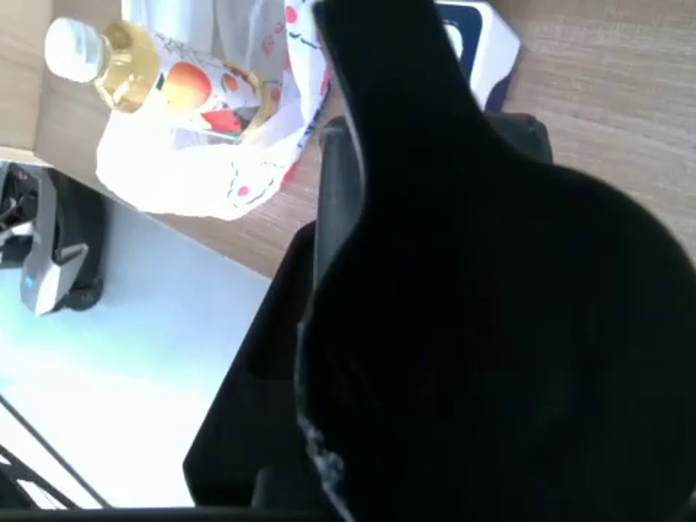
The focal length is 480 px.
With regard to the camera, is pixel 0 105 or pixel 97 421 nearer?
pixel 0 105

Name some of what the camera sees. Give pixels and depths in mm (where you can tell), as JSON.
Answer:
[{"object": "scanner", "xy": [485, 35], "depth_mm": 276}, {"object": "dark box", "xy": [524, 138]}, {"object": "bag", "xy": [210, 160], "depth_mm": 389}]

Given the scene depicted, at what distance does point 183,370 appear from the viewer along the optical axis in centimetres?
159.3

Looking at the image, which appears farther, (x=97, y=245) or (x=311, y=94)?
(x=97, y=245)

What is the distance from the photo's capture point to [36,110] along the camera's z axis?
71.3 cm

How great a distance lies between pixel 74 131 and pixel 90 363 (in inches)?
59.12

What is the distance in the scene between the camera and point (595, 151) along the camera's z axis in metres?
0.306

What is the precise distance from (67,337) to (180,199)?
189.3 centimetres

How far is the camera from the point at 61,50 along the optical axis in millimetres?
328

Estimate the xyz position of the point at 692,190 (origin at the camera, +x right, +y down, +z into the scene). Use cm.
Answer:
(20.6, -4.2, 27.7)

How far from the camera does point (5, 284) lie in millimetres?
2319

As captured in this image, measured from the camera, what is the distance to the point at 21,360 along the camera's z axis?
87.26 inches

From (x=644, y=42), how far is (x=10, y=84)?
0.774 meters

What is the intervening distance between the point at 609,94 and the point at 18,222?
1977mm

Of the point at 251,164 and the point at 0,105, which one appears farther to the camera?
the point at 0,105

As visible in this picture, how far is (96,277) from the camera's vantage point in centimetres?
183.7

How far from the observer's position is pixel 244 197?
1.401 feet

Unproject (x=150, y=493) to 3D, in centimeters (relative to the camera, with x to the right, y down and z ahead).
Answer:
(-69.5, 82.0, 167.8)
